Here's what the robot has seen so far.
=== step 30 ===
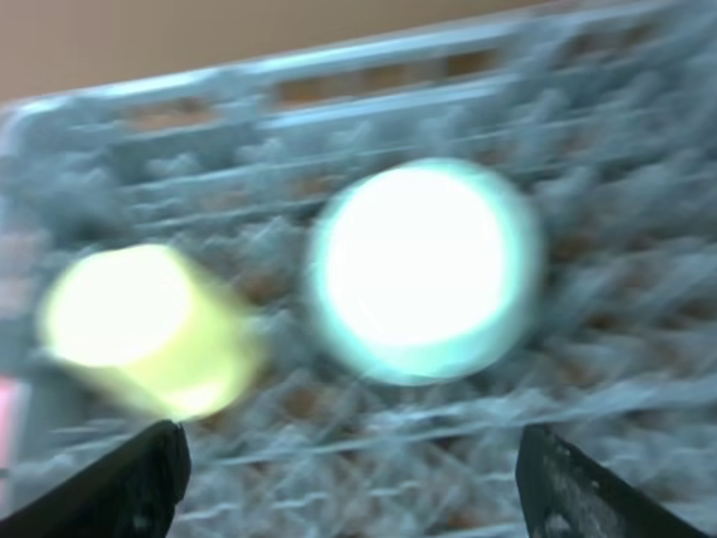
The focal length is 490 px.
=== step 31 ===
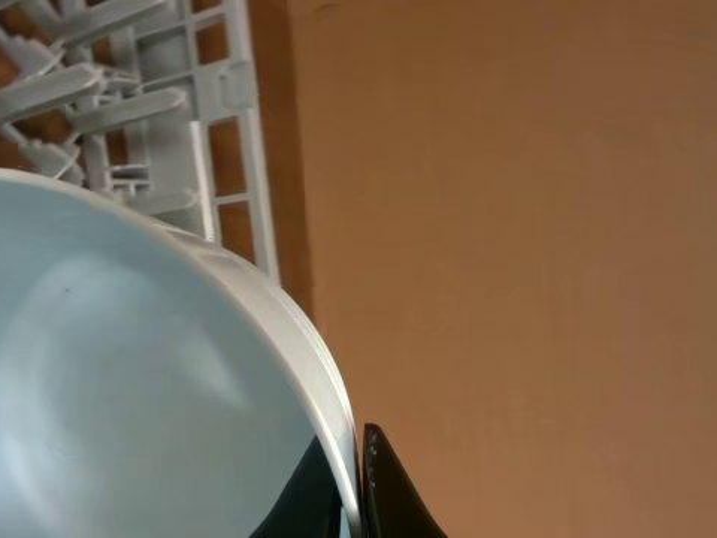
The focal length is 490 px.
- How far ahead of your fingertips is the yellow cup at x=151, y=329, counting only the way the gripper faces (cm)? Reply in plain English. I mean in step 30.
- Ignoring sideways offset, the yellow cup at x=151, y=329 is ahead of the fingertips along the tool axis by 10.5 centimetres.
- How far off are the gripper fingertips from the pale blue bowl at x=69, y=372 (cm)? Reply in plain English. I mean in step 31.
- Distance from the claw tips to the pale blue bowl at x=69, y=372 is estimated at 7.4 centimetres.
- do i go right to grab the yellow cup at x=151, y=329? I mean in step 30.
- No.
